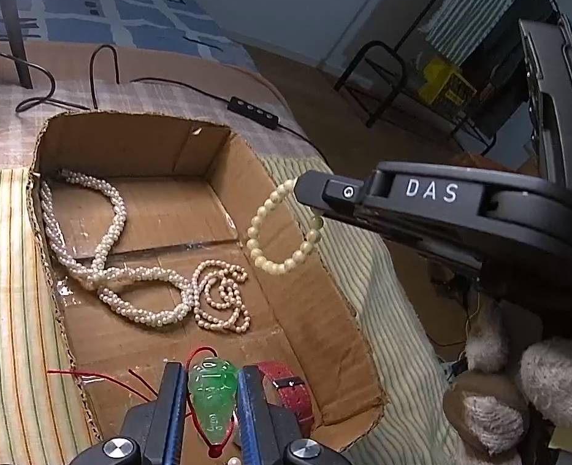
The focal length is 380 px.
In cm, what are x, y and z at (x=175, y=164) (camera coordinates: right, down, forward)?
(-9.4, -6.1, 31.8)

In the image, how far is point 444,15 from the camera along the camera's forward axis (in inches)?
60.67

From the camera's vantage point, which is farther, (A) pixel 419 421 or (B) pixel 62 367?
(A) pixel 419 421

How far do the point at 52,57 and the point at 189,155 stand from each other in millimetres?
255

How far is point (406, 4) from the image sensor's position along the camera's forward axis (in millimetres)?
1902

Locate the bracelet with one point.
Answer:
(278, 235)

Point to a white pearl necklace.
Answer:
(97,255)

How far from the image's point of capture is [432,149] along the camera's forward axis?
7.535 ft

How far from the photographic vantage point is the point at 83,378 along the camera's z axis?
18.1 centimetres

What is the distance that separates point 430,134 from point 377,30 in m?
0.84

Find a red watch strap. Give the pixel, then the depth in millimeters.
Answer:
[286, 393], 186 millimeters

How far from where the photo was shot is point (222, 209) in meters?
0.33

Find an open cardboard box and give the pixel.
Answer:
(61, 285)

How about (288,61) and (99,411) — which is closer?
(99,411)

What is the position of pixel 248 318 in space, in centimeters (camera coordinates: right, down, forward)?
(-2.7, 6.3, 27.3)

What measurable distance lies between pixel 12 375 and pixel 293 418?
6.74 inches

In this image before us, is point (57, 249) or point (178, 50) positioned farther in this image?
point (178, 50)

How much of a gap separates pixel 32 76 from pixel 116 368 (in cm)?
34.5

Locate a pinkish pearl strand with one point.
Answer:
(222, 300)

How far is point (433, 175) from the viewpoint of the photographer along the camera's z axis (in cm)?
11.5

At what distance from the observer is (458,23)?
63.24 inches

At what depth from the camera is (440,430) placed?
33.2 centimetres

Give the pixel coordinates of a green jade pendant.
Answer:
(212, 398)
